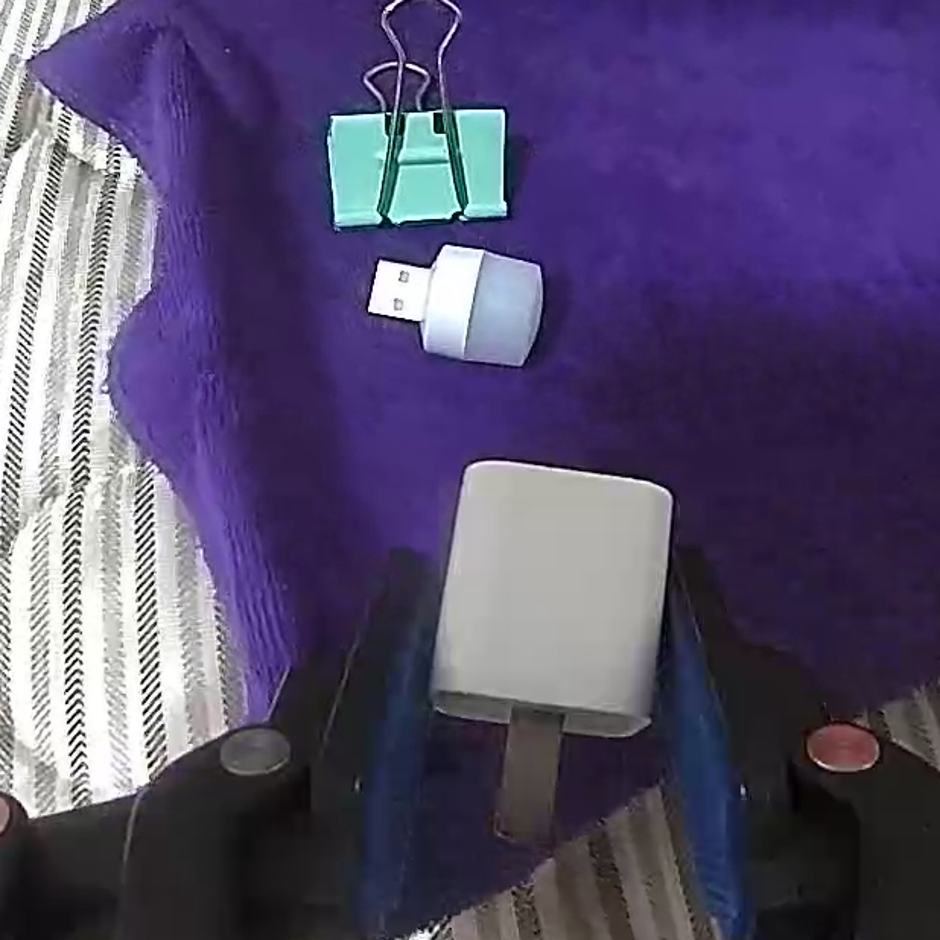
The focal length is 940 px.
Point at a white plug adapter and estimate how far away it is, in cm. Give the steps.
Pixel: (552, 607)
Edge pixels: (433, 646), (657, 669)
Apparent span = sqrt((657 - 433)^2 + (669 - 646)^2) = 225 px
Physical span ≈ 2.5 cm
Depth = focal length * physical span / apparent span = 940 * 2.5 / 225 = 10.4 cm
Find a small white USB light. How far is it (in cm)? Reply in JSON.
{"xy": [472, 303], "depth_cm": 18.5}
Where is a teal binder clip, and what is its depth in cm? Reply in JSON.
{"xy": [416, 166], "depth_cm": 21.4}
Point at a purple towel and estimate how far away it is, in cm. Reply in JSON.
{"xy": [712, 254], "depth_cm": 23.2}
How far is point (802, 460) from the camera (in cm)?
20.3
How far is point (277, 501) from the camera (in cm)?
14.9
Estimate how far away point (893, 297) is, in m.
0.235
